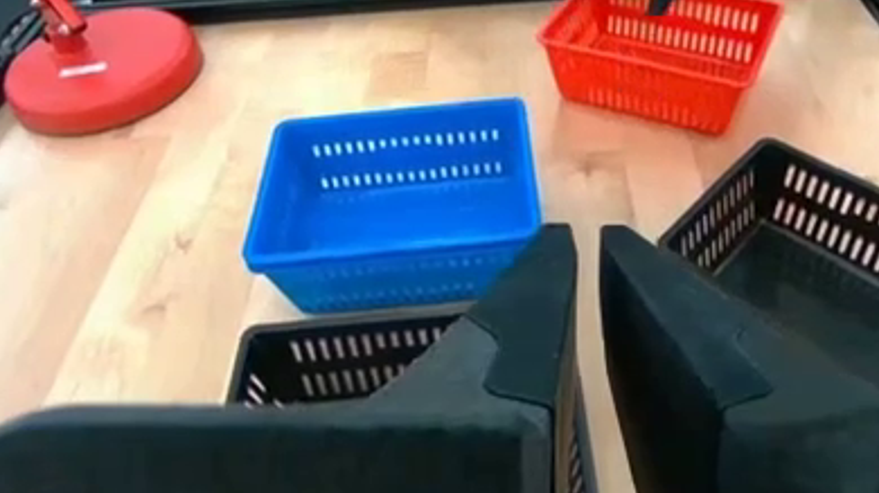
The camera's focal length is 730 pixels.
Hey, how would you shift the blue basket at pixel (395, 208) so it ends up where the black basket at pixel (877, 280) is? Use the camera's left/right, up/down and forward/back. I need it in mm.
279 mm to the right; 35 mm down; 63 mm back.
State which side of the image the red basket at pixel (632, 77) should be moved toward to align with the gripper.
Left.
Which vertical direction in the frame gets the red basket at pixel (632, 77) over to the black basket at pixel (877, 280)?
Down.
